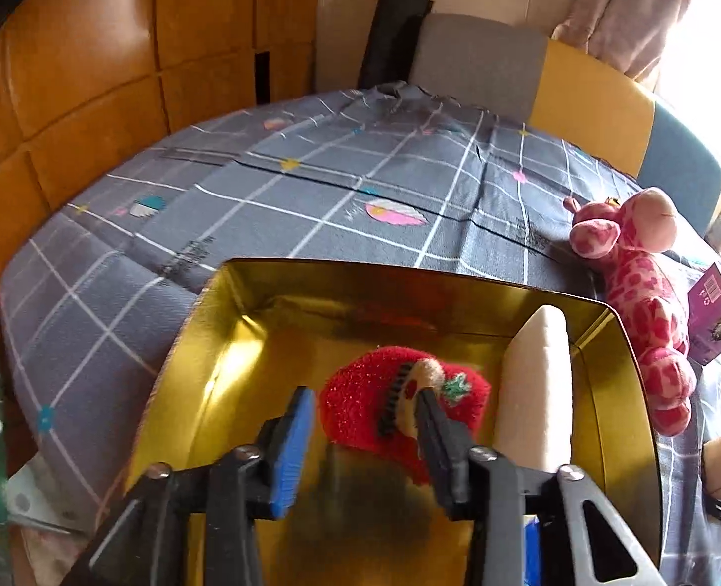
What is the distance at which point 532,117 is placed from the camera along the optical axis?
2.152 ft

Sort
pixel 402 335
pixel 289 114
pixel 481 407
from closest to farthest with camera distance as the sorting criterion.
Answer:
pixel 481 407 → pixel 402 335 → pixel 289 114

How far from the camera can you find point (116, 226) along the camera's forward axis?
0.967 feet

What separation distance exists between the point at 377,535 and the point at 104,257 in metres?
0.367

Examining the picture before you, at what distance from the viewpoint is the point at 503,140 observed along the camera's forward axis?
1.728ft

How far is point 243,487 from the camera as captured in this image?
0.200 ft

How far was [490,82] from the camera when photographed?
65.8 cm

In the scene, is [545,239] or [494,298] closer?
[494,298]

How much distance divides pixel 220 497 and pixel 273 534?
0.100 meters

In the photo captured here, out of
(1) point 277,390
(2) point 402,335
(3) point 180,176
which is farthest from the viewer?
(3) point 180,176

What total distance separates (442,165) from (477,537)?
1.422ft

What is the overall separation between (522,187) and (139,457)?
0.528 metres

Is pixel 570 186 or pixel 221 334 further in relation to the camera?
pixel 570 186

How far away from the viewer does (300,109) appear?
22.39 inches

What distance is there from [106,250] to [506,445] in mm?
414

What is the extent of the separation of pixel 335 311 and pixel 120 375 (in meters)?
0.174

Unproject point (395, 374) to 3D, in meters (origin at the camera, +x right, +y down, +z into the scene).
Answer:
(0.017, 0.040, 0.147)

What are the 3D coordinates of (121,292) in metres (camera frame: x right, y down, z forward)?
(-0.225, -0.005, 0.223)

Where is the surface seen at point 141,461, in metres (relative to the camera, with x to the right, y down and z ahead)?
(-0.102, 0.076, 0.098)

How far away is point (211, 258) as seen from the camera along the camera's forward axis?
259 mm

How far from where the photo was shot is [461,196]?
349 mm

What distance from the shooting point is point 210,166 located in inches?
15.34

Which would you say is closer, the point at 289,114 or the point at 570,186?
the point at 570,186
